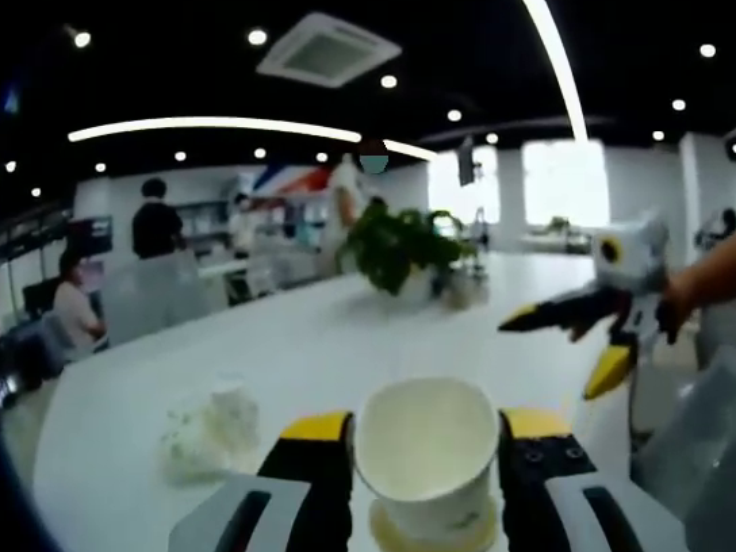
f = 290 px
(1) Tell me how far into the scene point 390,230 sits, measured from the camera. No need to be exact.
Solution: 0.73 m
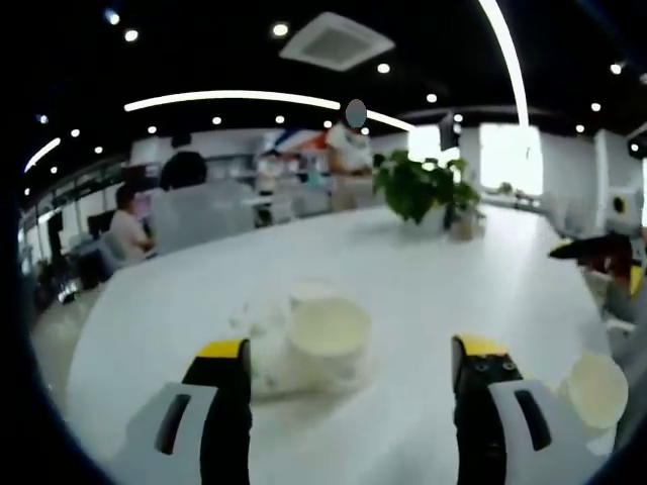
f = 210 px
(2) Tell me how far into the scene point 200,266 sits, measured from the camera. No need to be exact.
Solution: 0.53 m
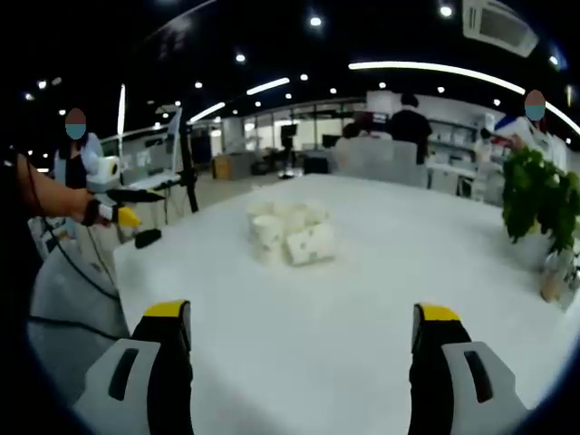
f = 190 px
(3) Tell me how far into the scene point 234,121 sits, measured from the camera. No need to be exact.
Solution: 5.09 m
